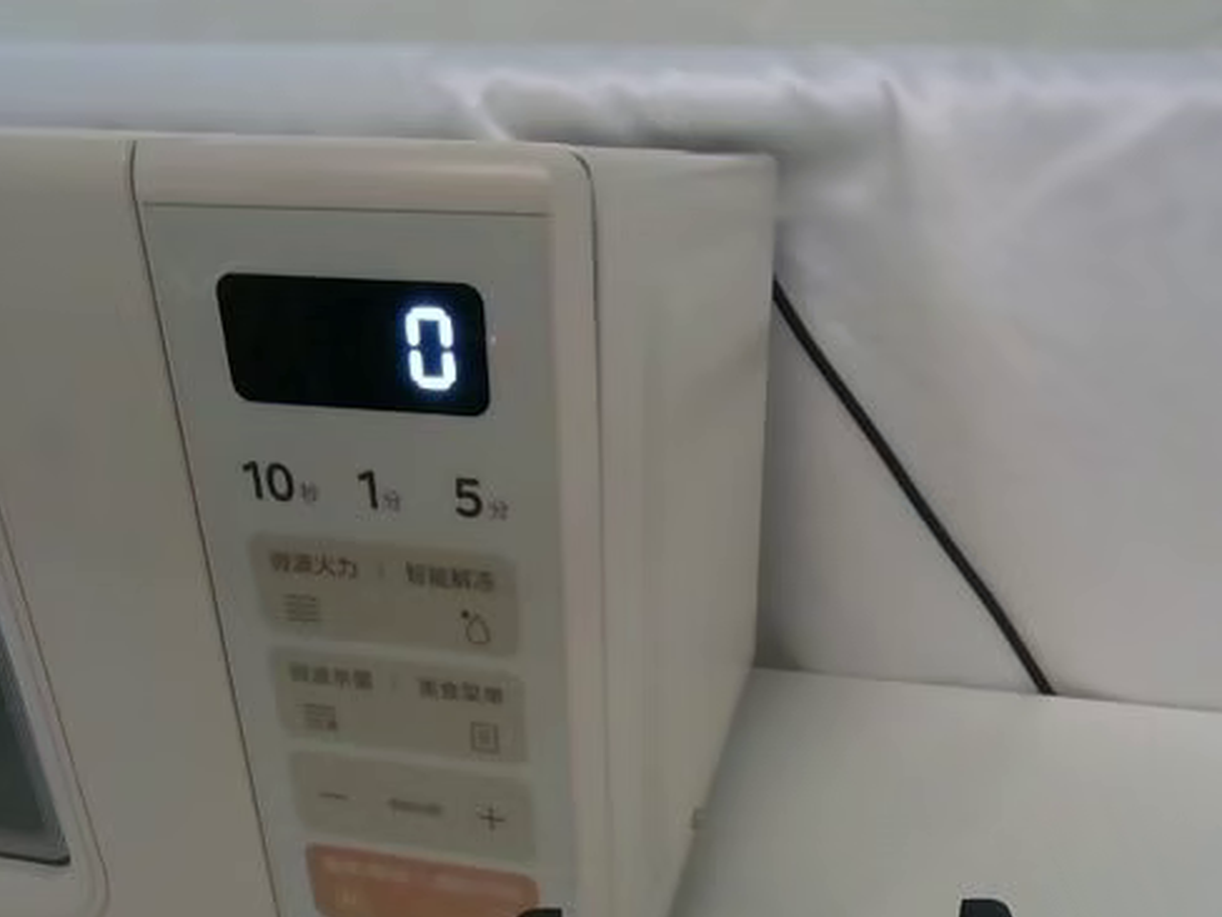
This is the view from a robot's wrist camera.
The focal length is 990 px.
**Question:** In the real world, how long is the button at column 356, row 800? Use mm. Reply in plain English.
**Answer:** I make the button at column 356, row 800 about 55 millimeters.

